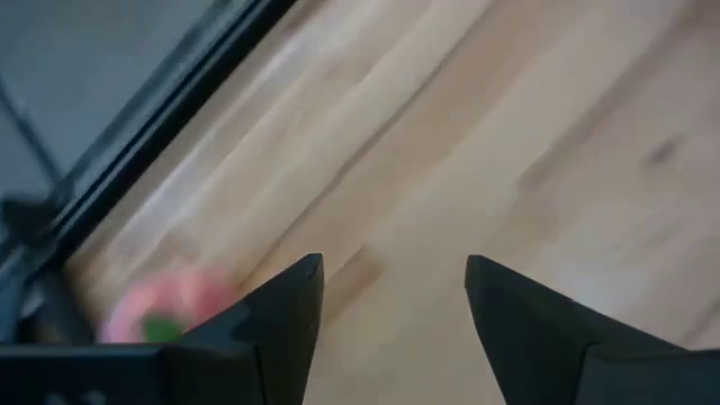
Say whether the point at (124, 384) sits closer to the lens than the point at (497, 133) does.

yes

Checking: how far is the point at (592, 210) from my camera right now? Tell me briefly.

Somewhere near 219 millimetres.

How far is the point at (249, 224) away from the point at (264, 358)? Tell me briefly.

That's roughly 235 millimetres.

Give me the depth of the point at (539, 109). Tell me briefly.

Depth: 238 millimetres.

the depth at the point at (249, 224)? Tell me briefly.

The camera is 283 millimetres from the point at (249, 224).

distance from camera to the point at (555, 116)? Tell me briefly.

235 millimetres, roughly.

